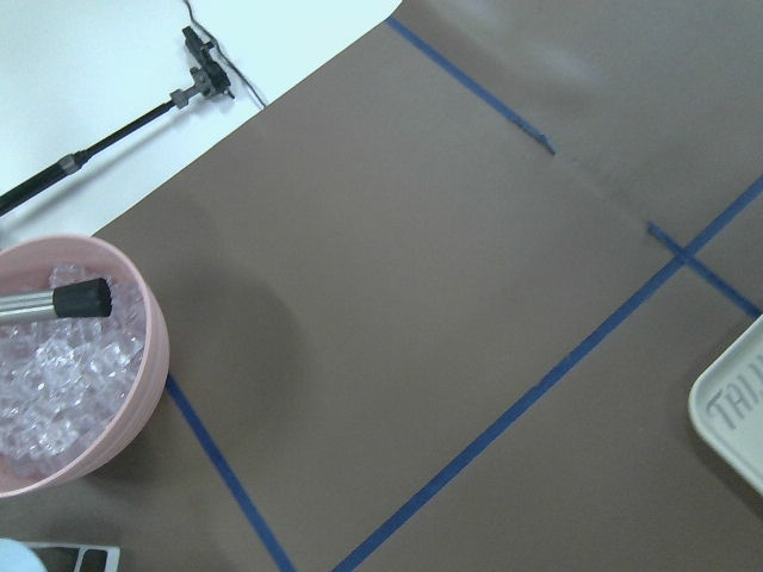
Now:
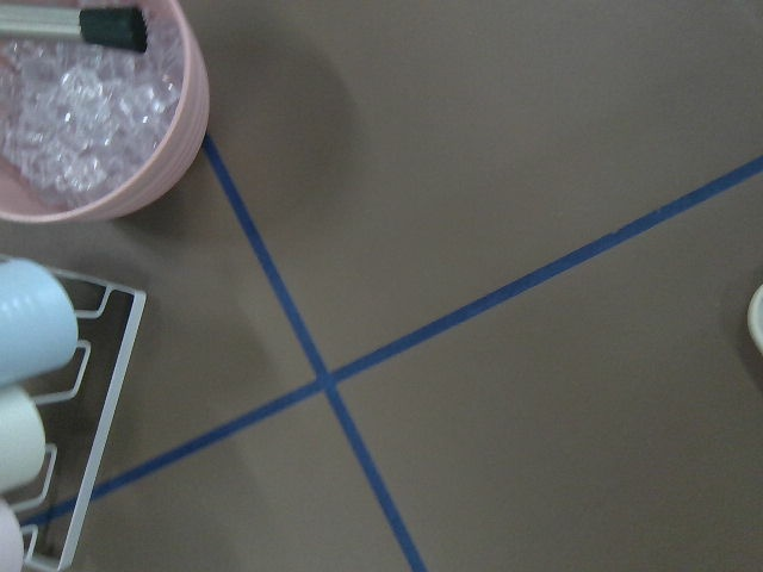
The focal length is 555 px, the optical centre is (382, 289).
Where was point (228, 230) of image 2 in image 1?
[196, 462]
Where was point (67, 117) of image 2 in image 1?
[40, 386]
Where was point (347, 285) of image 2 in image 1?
[316, 491]
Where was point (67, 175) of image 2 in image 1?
[42, 442]
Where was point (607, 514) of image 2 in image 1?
out of view
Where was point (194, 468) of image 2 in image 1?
out of view
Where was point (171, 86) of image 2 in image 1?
[134, 339]
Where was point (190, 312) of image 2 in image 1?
[166, 555]
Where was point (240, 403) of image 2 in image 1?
out of view
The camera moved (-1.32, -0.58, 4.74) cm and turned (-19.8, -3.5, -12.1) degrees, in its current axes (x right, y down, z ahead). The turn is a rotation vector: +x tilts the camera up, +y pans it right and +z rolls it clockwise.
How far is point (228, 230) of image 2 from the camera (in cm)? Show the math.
In image 1: (196, 462)
Lens distortion: small
Corrected for the turn = (196, 462) rotated by (19.8, 3.5, 12.1) degrees = (228, 228)
Parallax in y = 228 − 230 = -2 px, too small to triangulate
Depth by eye ≈ 43.3 cm
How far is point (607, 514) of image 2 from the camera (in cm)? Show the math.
In image 1: out of view, so can't triangulate
Depth by eye ≈ 37.6 cm
